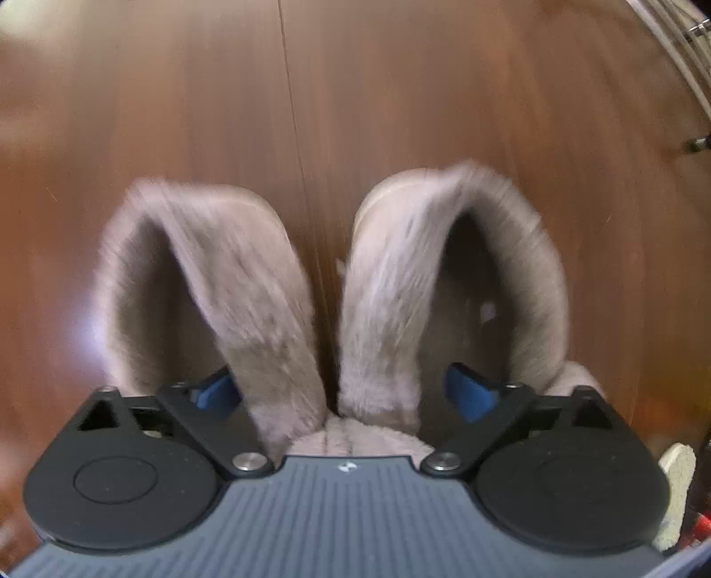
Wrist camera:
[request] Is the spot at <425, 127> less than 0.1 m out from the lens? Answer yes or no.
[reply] no
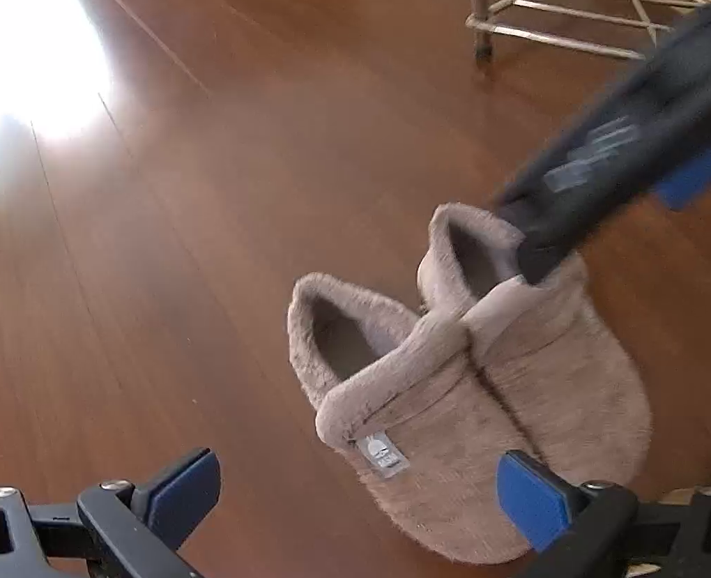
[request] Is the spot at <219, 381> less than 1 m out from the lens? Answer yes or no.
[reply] yes
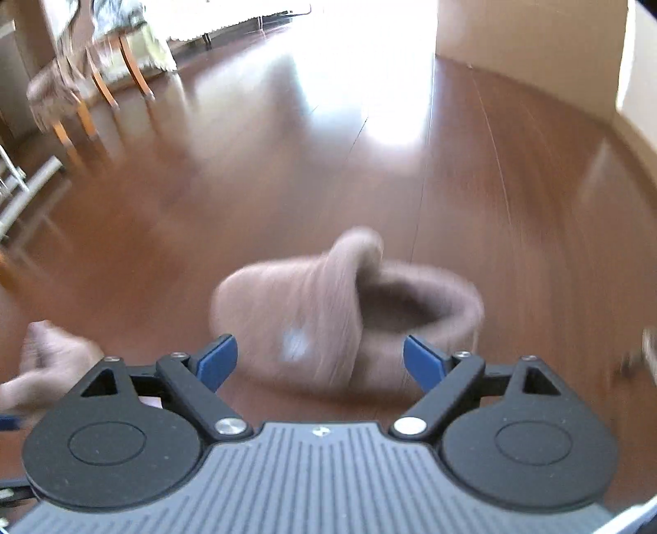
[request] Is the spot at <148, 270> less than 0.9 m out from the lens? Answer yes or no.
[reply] yes
